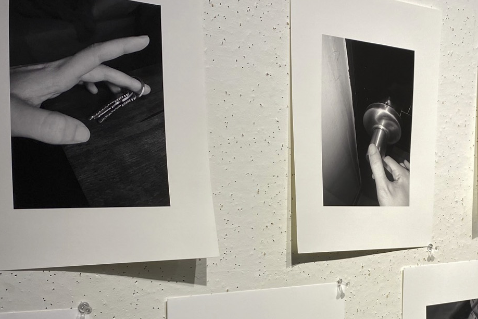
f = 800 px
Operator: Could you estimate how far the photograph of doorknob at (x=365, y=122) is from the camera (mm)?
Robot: Estimated at 794mm.
